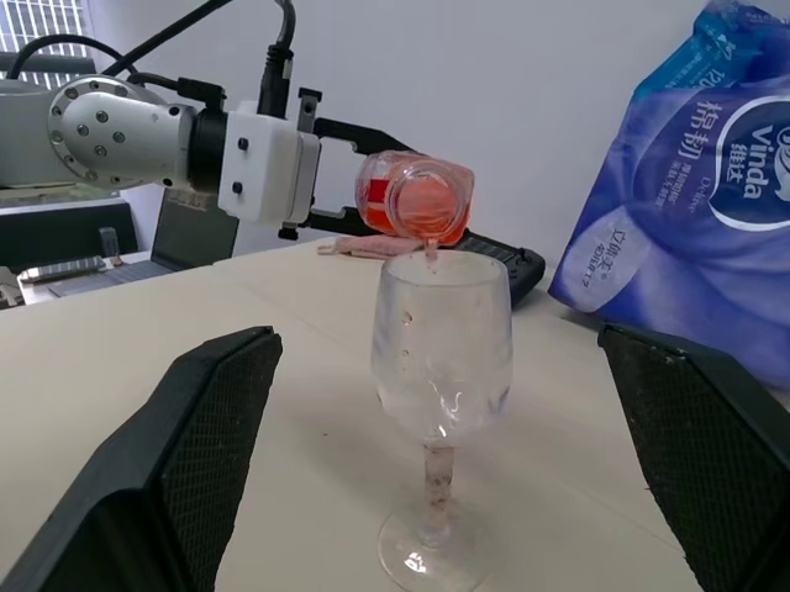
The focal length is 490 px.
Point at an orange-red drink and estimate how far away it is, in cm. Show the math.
Pixel: (420, 204)
Edges: (357, 181), (469, 214)
Apparent span = √((469 - 357)² + (214 - 181)²) = 117 px
Actual span ≈ 6.1 cm
Depth = focal length × actual span / apparent span = 490 × 6.1 / 117 = 25.5 cm
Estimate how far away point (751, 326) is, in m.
0.405
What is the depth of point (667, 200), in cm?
47.2
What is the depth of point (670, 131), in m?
0.480
